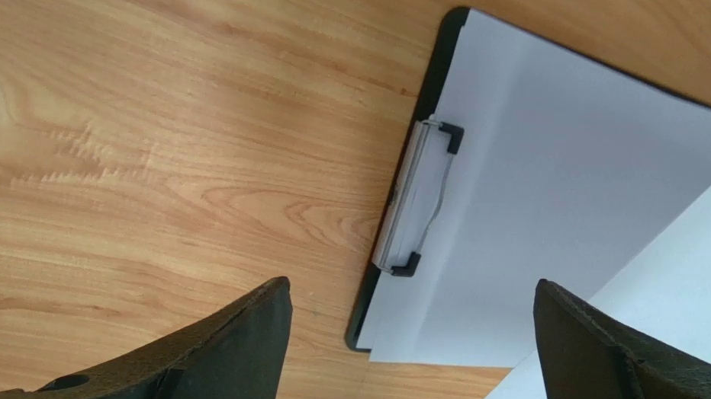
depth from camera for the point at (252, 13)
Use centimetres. 25.0 cm from the camera.
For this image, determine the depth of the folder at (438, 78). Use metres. Roughly 0.273 m from the viewpoint.
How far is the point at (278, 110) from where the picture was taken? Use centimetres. The camera is 26.6 cm from the point at (278, 110).
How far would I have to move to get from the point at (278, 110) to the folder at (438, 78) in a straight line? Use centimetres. 8.8 cm
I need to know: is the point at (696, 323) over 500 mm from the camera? no
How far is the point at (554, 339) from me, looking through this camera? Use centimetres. The point at (554, 339) sits about 12.0 cm away.
